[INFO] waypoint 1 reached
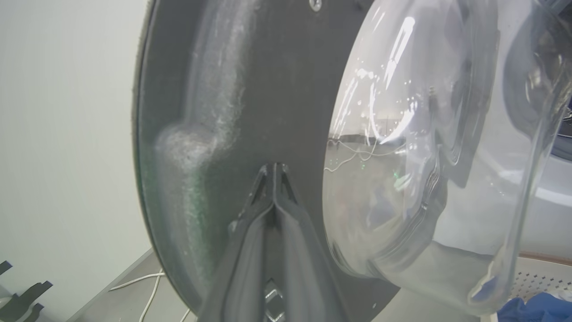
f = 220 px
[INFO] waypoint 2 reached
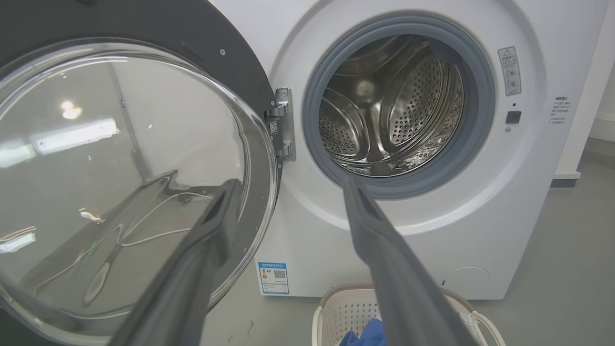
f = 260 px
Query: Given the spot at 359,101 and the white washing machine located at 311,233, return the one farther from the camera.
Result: the spot at 359,101
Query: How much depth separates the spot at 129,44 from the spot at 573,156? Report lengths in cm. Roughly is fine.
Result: 80 centimeters
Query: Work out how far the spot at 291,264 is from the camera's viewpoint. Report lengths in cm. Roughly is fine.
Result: 62 centimeters
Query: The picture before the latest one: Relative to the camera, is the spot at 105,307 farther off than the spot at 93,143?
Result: yes
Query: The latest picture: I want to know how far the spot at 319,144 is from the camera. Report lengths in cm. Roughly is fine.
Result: 50 centimeters
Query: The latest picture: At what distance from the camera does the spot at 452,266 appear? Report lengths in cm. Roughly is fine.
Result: 59 centimeters
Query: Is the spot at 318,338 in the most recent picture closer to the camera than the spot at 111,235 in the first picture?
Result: yes
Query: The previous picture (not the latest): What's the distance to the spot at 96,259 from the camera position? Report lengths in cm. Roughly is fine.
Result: 62 centimeters
